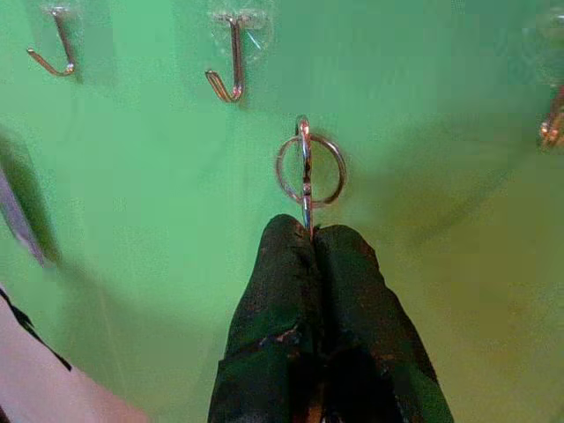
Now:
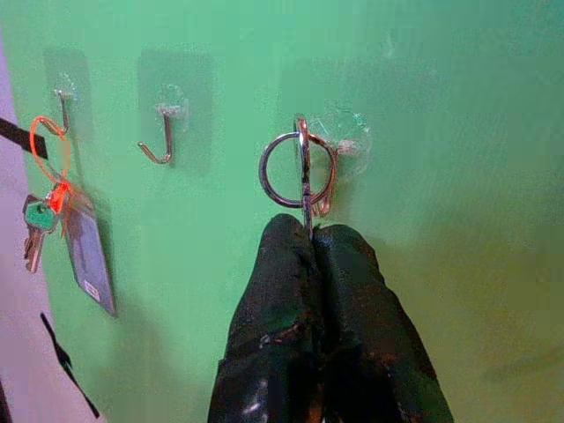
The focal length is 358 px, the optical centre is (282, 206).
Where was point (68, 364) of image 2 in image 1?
[28, 323]
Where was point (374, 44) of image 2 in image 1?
out of view
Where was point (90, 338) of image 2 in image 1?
[42, 294]
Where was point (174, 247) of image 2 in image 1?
[99, 177]
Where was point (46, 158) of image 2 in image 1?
out of view
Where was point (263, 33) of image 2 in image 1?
out of view
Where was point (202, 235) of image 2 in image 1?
[123, 158]
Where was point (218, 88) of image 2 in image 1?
out of view
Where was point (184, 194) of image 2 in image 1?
[95, 114]
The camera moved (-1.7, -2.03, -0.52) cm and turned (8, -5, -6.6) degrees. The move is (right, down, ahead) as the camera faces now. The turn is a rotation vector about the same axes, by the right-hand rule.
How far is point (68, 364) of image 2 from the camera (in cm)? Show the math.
Match in image 1: (28, 323)
Lens distortion: small
Corrected for the turn = (28, 323) rotated by (-8, 5, 6.6) degrees = (47, 344)
Shift in x = 47 − 68 = -21 px
Pixels from centre = 47 − 282 = -235 px
Depth = (focal length × move right − pixels from centre × move ahead) ÷ shift = (358 × (-1.7) − (-235) × (-0.52)) ÷ (-21) = (-608.6 − 122.2) ÷ (-21) = -730.8 ÷ (-21) = 34.8 cm
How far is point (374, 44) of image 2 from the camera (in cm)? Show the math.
Match in image 1: out of view, so can't triangulate
Depth by eye ≈ 10.5 cm
